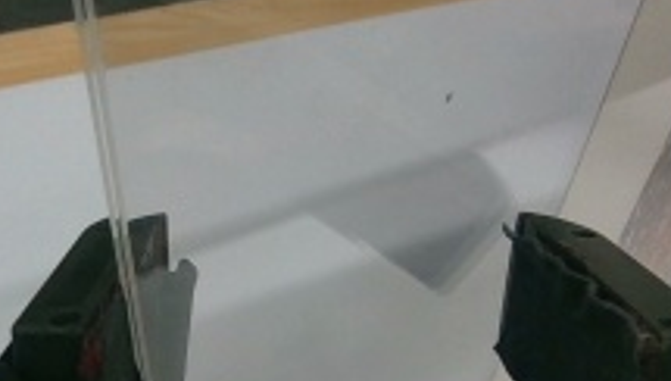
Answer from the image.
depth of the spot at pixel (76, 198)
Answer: It's about 28.0 centimeters away.
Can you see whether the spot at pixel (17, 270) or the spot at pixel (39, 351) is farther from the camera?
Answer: I'd go with the spot at pixel (17, 270).
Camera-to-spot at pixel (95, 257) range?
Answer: It's roughly 8.4 centimeters from the lens.
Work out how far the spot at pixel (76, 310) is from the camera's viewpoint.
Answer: The spot at pixel (76, 310) sits about 7.1 centimeters away.
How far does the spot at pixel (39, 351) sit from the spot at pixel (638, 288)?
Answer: About 6.8 centimeters.
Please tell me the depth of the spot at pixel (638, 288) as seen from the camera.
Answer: Roughly 8.1 centimeters.
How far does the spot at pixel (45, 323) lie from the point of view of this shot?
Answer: The depth is 6.9 centimeters.
